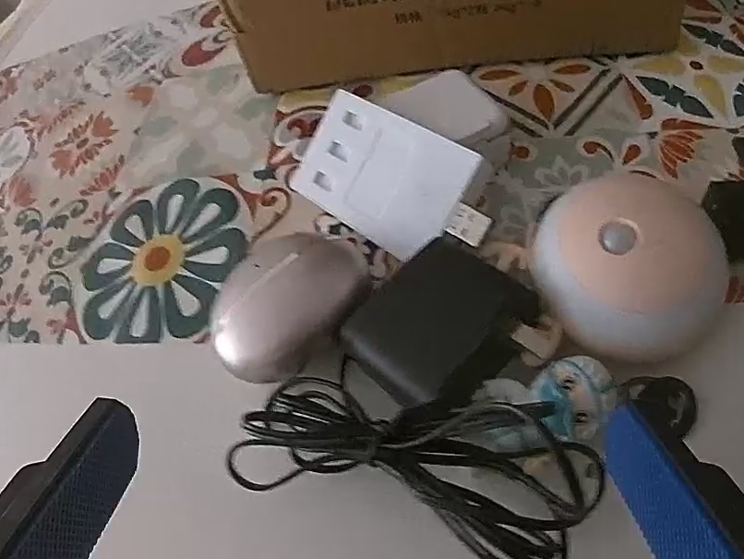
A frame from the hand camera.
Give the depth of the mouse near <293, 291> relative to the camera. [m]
around 0.193m
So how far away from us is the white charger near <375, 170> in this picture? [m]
around 0.224m
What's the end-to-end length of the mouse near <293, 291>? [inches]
around 2.4in
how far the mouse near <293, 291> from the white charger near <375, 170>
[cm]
around 6.2cm
